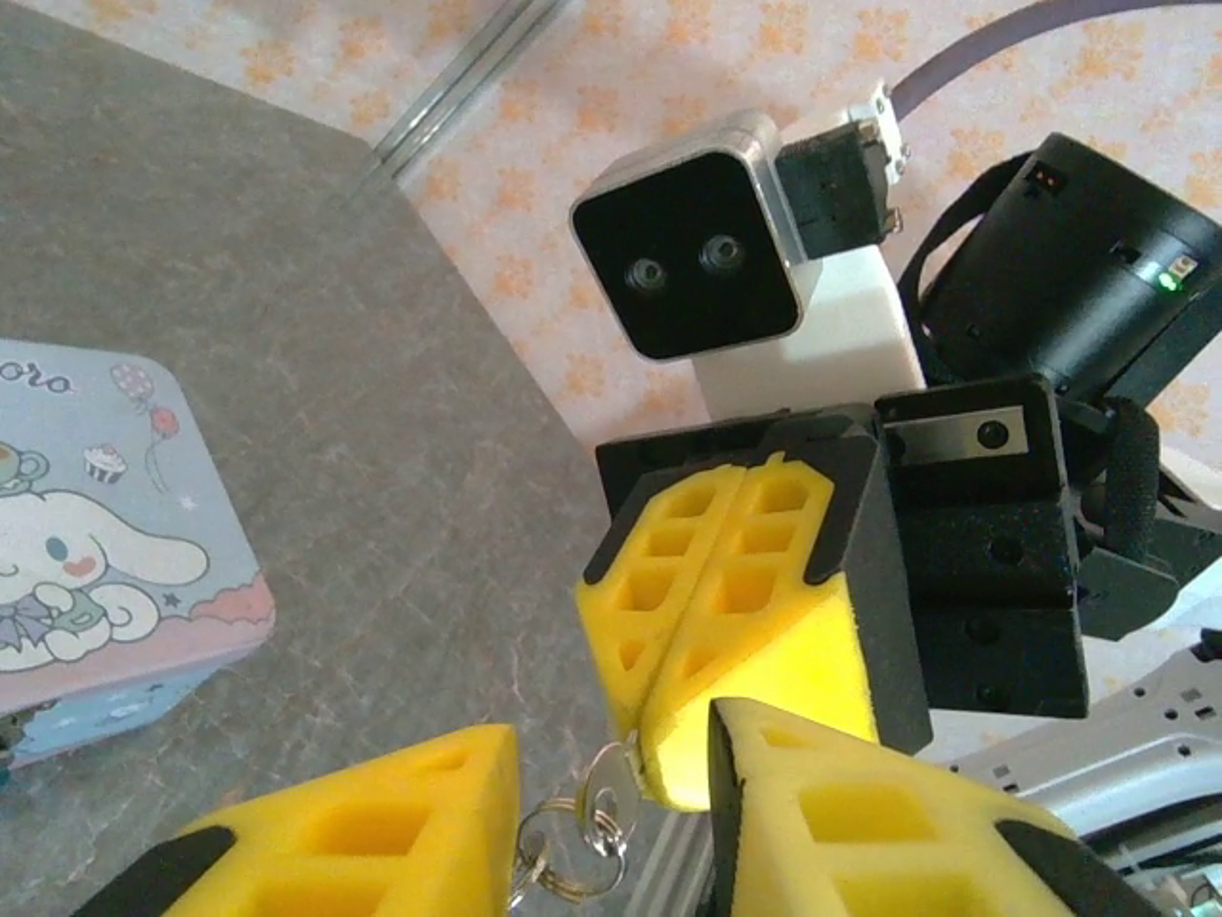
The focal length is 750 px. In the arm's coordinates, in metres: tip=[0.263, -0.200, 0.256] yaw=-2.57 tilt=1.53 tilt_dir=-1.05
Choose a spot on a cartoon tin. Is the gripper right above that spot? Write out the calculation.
Cartoon tin: at (115, 554)
Where the gripper would land: below the picture
Gap right in the picture ~ -0.056 m
Gap up in the picture ~ 0.130 m
Picture right, in the arm's axes = (cos(yaw), sin(yaw)) = (cos(-2.57), sin(-2.57)) = (-0.841, -0.541)
Picture up, in the arm's axes = (-sin(yaw), cos(yaw)) = (0.541, -0.841)
Move = gap right * picture right + gap up * picture up = -0.056 * (-0.841, -0.541) + 0.130 * (0.541, -0.841) = (0.117, -0.079) m
Goal = tip + move = (0.263, -0.200) + (0.117, -0.079) = (0.380, -0.279) m
Distance to move = sqrt(0.117**2 + (-0.079)**2) = 0.141 m
Lined up (within 0.02 m)? 0.141 >= 0.02, so no
